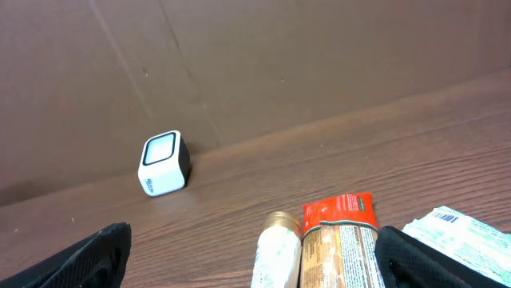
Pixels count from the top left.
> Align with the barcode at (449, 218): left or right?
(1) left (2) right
2
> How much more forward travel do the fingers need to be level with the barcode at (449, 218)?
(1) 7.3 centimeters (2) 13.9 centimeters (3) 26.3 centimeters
2
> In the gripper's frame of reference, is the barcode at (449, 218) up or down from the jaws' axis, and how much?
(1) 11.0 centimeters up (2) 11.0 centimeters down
2
